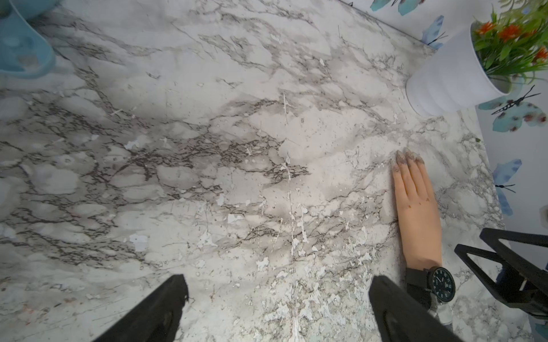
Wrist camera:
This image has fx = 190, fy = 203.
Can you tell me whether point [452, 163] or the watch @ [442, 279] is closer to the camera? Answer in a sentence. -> For point [452, 163] versus the watch @ [442, 279], closer to the camera is the watch @ [442, 279].
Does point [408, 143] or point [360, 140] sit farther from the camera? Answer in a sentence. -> In terms of distance to the camera, between point [408, 143] and point [360, 140] the larger belongs to point [408, 143].
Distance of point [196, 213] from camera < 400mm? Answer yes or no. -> yes
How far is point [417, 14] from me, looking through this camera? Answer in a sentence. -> Point [417, 14] is at a depth of 423mm.
